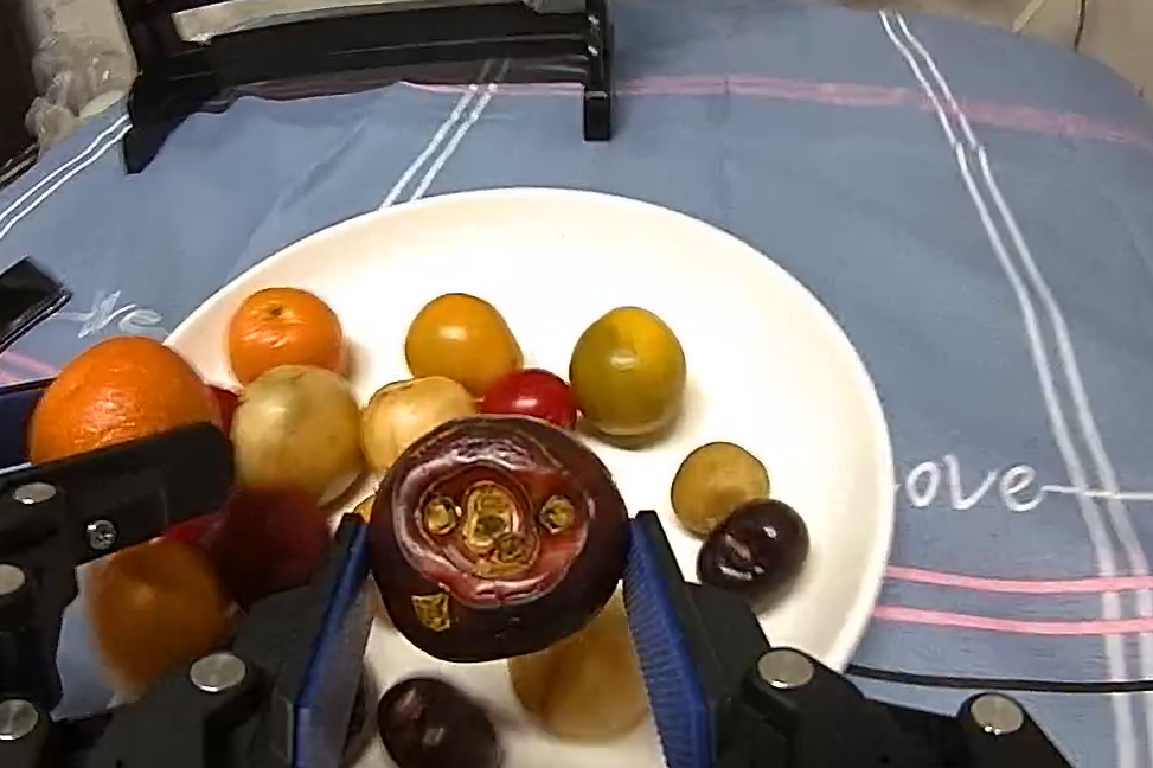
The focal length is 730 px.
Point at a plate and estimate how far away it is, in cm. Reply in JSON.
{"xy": [774, 379], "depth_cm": 23.1}
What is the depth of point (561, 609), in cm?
10.2
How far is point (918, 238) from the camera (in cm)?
29.0
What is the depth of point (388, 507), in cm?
11.1
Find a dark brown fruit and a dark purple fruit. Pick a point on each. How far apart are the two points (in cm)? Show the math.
Dark brown fruit: pixel (498, 529), depth ~ 10.8 cm
Dark purple fruit: pixel (431, 727), depth ~ 14.7 cm
Gap across the image ~ 6.0 cm
Depth gap = 14.7 - 10.8 = 3.9 cm
Total distance = sqrt(gap across the image**2 + depth gap**2) = sqrt(6.0**2 + 3.9**2) = 7.2 cm
